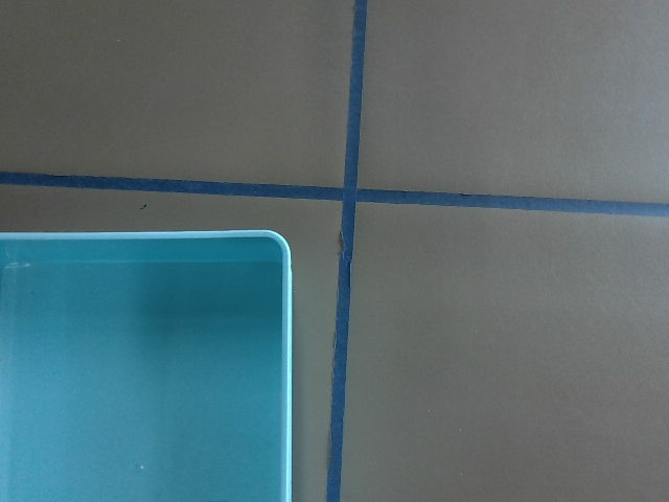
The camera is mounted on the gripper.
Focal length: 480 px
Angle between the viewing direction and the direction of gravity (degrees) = 4
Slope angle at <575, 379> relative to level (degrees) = 0
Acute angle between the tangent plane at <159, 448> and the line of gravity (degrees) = 89
